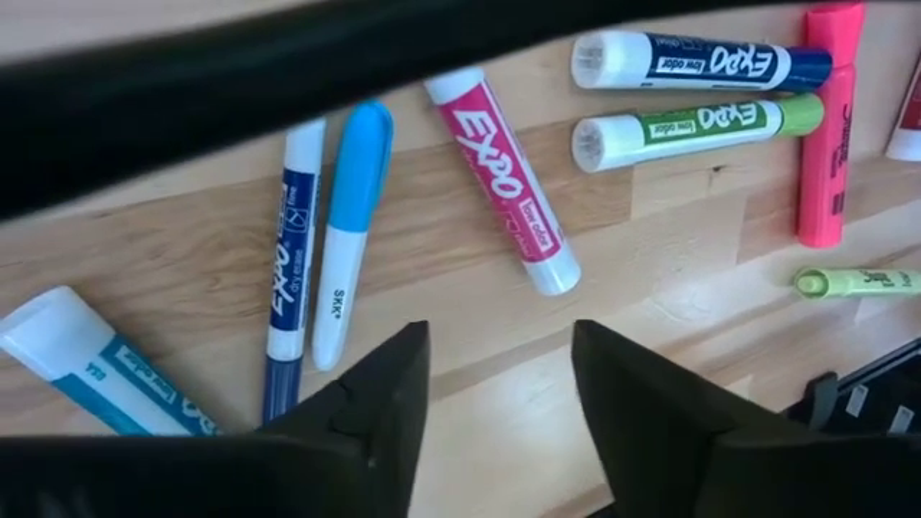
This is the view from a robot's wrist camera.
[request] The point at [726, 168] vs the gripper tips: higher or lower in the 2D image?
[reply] higher
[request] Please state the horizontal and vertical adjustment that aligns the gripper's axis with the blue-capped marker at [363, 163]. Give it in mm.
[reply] 38 mm to the left and 37 mm up
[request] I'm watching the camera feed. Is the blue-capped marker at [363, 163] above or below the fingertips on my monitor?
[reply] above
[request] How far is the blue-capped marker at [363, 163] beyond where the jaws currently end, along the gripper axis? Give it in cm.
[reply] about 3.5 cm
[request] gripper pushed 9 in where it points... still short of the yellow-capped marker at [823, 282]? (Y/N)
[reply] N
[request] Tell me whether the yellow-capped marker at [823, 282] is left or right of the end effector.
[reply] right
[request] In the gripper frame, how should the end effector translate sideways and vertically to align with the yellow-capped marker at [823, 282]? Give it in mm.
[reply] 191 mm to the right and 43 mm down
